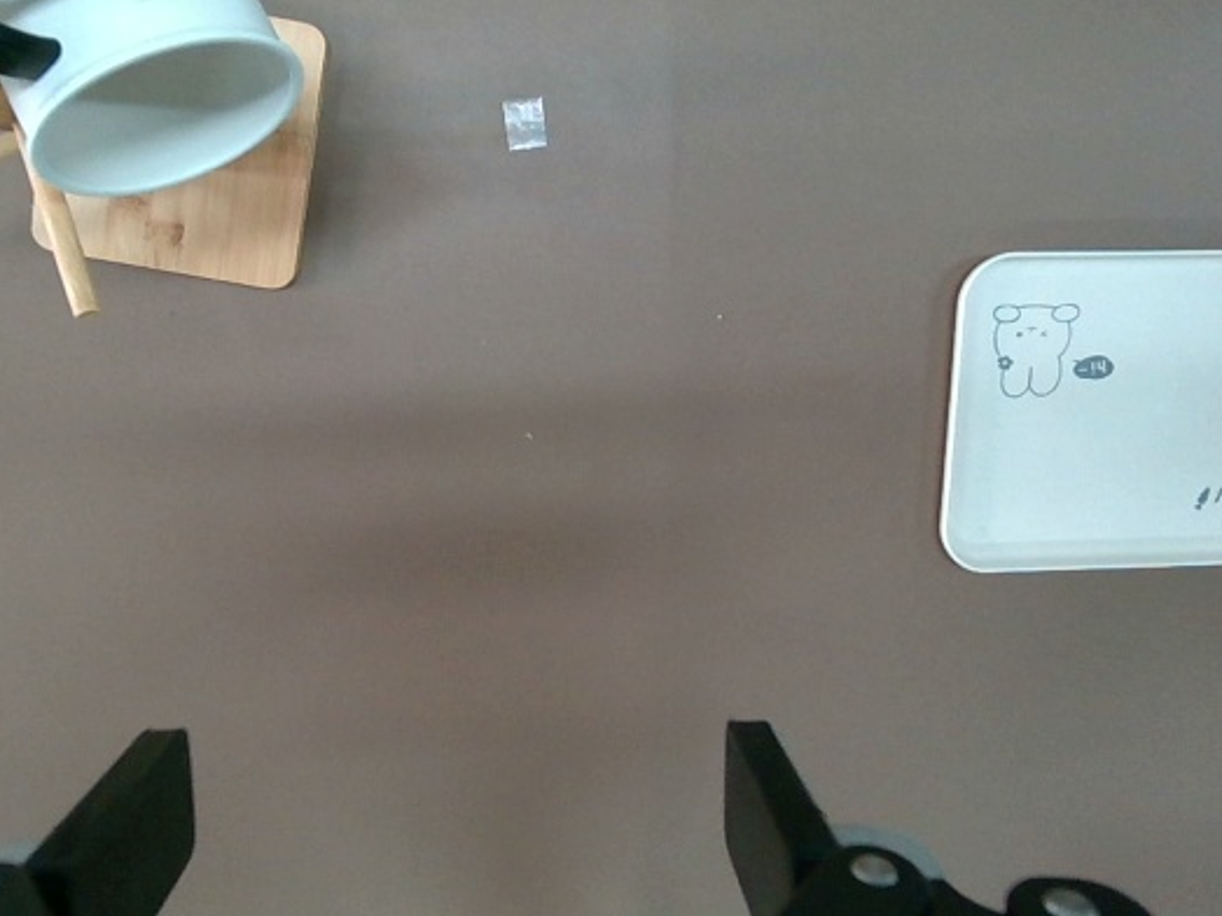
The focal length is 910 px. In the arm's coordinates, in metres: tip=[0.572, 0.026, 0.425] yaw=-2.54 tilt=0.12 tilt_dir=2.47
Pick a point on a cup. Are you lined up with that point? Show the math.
Cup: pixel (136, 54)
Going straight down, the gripper lands at: (481, 365)
Offset right in the picture ~ -0.095 m
Offset up in the picture ~ 0.143 m
Picture right, in the arm's axes = (cos(yaw), sin(yaw)) = (cos(-2.54), sin(-2.54)) = (-0.824, -0.566)
Picture up, in the arm's axes = (-sin(yaw), cos(yaw)) = (0.566, -0.824)
Move = offset right * picture right + offset up * picture up = -0.095 * (-0.824, -0.566) + 0.143 * (0.566, -0.824) = (0.159, -0.064) m
New position = tip + move = (0.572, 0.026) + (0.159, -0.064) = (0.731, -0.038) m
Distance to move = sqrt(0.159**2 + (-0.064)**2) = 0.171 m
Lined up (within 0.02 m)? 0.171 >= 0.02, so no
